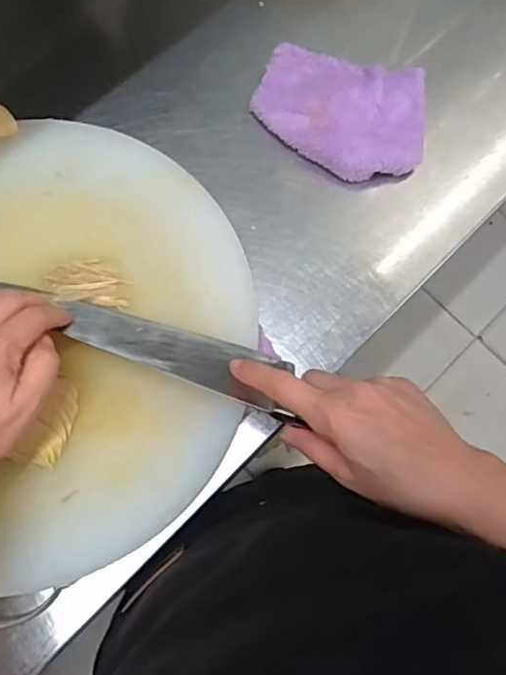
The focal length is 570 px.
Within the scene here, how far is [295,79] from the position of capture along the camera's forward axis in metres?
0.511

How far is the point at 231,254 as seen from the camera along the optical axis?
466mm

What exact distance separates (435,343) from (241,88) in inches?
37.36

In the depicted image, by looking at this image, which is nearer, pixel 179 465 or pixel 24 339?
pixel 24 339

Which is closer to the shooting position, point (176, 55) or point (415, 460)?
point (415, 460)

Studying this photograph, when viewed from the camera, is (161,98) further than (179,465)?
Yes

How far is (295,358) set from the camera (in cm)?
46.4

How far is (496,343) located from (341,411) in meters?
1.114

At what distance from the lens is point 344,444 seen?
34.8cm

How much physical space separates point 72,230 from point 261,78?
22.4 cm

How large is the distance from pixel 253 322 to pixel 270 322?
0.021 metres

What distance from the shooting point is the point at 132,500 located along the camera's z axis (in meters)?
0.422

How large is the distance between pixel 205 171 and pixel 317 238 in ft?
0.378

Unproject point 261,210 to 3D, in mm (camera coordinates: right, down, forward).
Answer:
(7, -111, 495)

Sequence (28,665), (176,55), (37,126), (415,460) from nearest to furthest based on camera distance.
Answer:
(415,460) < (28,665) < (37,126) < (176,55)

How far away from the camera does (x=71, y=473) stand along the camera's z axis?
0.416 meters

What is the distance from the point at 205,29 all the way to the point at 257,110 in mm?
120

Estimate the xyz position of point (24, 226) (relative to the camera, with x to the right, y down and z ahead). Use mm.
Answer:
(-190, -92, 460)

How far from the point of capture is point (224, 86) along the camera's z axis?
519 millimetres

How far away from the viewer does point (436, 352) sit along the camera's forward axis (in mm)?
1333

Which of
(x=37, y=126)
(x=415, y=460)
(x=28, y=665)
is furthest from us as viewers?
(x=37, y=126)

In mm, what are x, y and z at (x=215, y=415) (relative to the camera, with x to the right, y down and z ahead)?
(-29, 58, 441)

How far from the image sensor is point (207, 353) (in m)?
0.410
